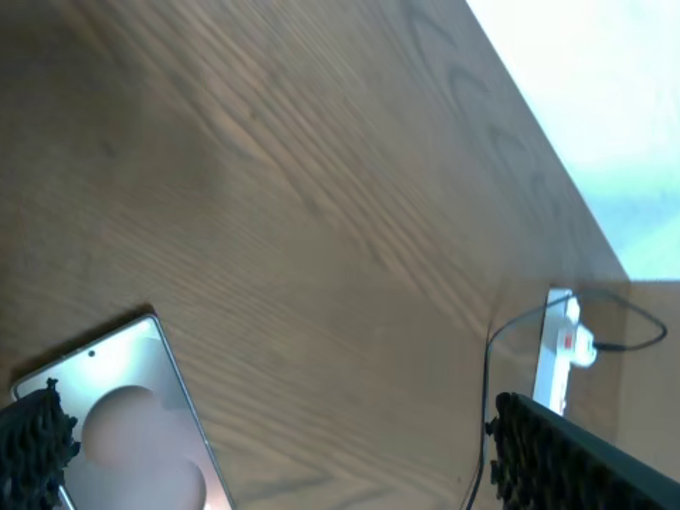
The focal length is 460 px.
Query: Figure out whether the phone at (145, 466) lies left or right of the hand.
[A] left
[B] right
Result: A
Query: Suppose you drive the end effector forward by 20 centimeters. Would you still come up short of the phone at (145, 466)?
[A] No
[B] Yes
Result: A
